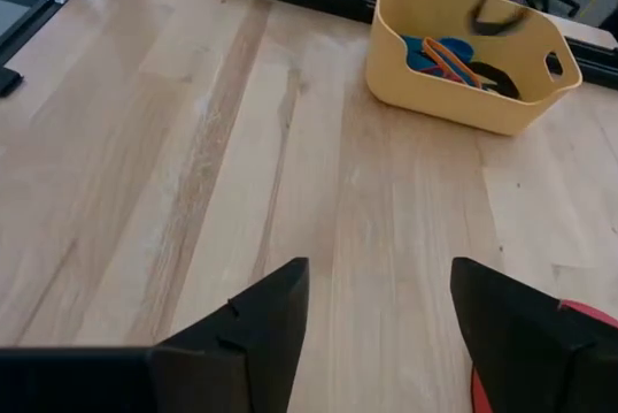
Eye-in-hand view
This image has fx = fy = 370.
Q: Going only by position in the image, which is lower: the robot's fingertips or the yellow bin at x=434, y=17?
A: The robot's fingertips
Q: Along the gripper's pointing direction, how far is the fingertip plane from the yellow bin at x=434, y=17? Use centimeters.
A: 37.9cm
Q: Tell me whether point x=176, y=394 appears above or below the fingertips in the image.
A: Below
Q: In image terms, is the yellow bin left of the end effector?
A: No
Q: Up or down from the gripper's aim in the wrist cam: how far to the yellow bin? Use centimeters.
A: Up: 11.0cm
